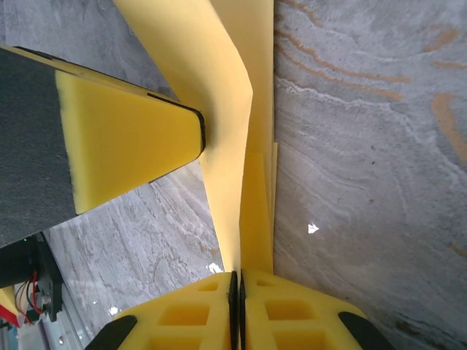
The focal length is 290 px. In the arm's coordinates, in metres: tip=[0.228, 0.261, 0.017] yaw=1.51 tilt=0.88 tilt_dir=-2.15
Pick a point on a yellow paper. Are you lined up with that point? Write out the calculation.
Yellow paper: at (184, 36)
Where the gripper would land if it went straight down: (251, 277)
Gap right in the picture ≈ -0.014 m
Gap up in the picture ≈ 0.082 m
Picture right, in the arm's axes = (cos(yaw), sin(yaw)) = (cos(1.51), sin(1.51)) = (0.061, 0.998)
Picture up, in the arm's axes = (-sin(yaw), cos(yaw)) = (-0.998, 0.061)
Move = gap right × picture right + gap up × picture up = -0.014 × (0.061, 0.998) + 0.082 × (-0.998, 0.061) = (-0.083, -0.009) m
New position = tip + move = (0.228, 0.261) + (-0.083, -0.009) = (0.145, 0.252) m
Distance to move = √((-0.083)² + (-0.009)²) = 0.083 m
Lined up (within 0.02 m)? 0.083 ≥ 0.02, so no
